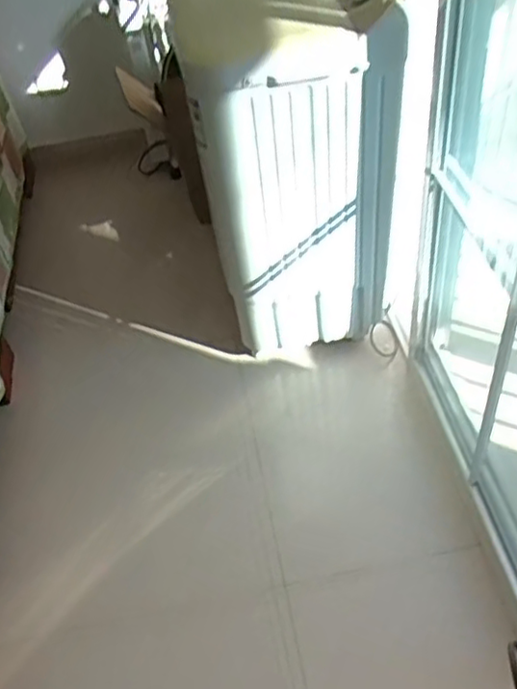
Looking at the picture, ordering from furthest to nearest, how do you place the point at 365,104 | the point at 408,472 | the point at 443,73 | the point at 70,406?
the point at 70,406, the point at 408,472, the point at 365,104, the point at 443,73

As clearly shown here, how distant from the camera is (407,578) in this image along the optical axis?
4.624 ft

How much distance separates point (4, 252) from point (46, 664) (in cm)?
117.6

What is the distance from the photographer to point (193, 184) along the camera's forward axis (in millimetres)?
2321

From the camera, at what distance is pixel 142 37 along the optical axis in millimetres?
2281

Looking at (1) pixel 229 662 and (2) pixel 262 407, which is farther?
(2) pixel 262 407

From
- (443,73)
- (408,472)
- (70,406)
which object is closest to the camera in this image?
(443,73)

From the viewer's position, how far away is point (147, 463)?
172.2 centimetres

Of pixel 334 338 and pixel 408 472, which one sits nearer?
pixel 408 472

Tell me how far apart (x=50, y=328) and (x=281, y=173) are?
0.942 meters

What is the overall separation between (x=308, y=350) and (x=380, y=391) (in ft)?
0.757

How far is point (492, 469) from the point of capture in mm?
1534

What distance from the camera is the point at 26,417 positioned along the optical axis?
1.787 m

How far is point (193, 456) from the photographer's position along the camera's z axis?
1782 mm

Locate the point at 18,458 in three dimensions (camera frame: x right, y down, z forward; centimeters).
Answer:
(-59.9, 28.6, 167.8)

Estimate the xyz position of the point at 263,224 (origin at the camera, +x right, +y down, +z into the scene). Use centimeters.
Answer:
(1.2, -27.7, 157.6)

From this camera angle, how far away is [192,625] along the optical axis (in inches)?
57.34

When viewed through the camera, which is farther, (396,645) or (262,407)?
(262,407)

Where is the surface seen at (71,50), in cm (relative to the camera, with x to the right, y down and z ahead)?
(-66.9, -105.1, 247.2)

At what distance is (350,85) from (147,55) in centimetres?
121.4

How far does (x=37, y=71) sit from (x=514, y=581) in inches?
93.22

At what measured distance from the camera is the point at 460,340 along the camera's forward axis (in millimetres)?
1794

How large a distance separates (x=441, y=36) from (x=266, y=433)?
1099 millimetres
